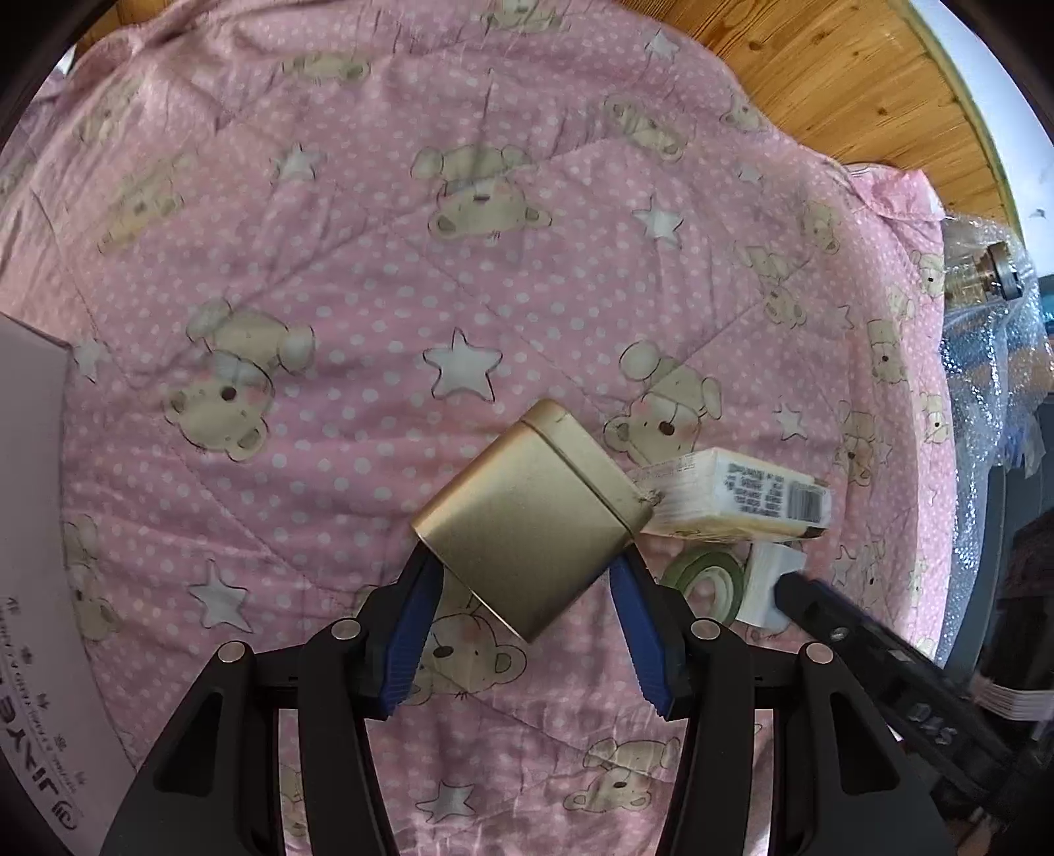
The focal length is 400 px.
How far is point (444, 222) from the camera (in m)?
0.143
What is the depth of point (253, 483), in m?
0.117
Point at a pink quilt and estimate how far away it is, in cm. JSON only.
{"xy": [316, 241], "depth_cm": 12.8}
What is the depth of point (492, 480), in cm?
10.0
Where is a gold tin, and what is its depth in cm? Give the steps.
Pixel: (532, 521)
Endpoints: (466, 585), (603, 451)
Size in the image = √((603 - 466)² + (585 - 451)²) = 192 px
True size ≈ 5.0 cm
Depth = focal length · true size / size in the image = 400 · 5.0 / 192 = 10.4 cm
